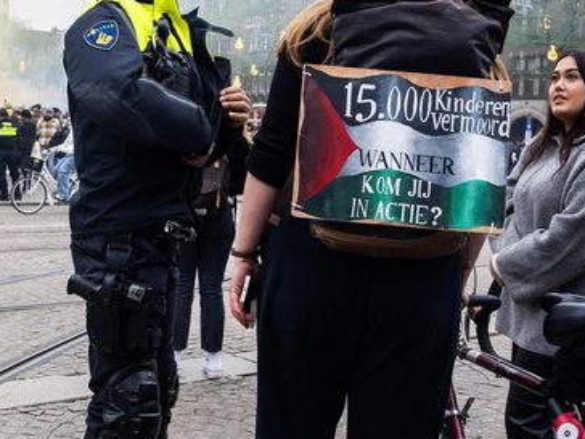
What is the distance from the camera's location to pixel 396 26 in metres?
2.09

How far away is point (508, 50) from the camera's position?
5391 centimetres

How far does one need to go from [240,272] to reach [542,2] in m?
50.7

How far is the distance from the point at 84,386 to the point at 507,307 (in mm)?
2484

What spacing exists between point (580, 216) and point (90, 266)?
5.62 ft

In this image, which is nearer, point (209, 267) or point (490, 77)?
point (490, 77)

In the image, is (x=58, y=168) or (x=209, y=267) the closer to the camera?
(x=209, y=267)

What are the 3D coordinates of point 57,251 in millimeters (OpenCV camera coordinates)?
(-2862, 391, 11100)

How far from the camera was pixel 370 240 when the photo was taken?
6.83 feet

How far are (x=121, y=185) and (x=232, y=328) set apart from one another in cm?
438

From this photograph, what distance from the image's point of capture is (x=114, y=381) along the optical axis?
2.76 m

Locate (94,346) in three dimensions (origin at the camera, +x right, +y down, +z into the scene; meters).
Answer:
(-0.61, 0.39, 2.84)

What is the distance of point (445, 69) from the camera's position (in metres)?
2.11

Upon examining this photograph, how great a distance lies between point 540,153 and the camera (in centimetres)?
383

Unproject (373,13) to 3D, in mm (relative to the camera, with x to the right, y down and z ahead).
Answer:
(179, -461, 2096)

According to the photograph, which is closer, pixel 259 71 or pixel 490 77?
pixel 490 77

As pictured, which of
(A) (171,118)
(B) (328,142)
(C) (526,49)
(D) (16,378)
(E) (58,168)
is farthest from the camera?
(C) (526,49)

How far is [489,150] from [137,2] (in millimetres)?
1308

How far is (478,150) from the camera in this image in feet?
6.97

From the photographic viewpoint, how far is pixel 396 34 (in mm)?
2084

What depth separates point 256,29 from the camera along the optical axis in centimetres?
6601

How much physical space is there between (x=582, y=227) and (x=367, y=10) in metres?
1.59

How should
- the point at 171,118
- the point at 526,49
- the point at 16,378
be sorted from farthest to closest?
the point at 526,49 > the point at 16,378 > the point at 171,118
